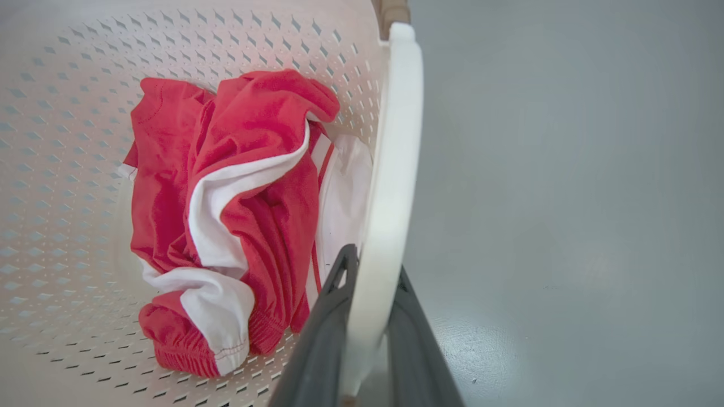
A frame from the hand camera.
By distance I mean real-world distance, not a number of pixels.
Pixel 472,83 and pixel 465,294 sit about twenty-four centimetres from each other.
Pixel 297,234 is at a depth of sixteen centimetres.
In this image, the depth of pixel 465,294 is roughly twenty-nine centimetres.
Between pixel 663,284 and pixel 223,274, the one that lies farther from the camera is pixel 663,284.
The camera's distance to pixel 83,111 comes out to twenty centimetres.
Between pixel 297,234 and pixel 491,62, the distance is thirty-three centimetres.
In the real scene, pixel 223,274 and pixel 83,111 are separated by nineteen centimetres, point to point.
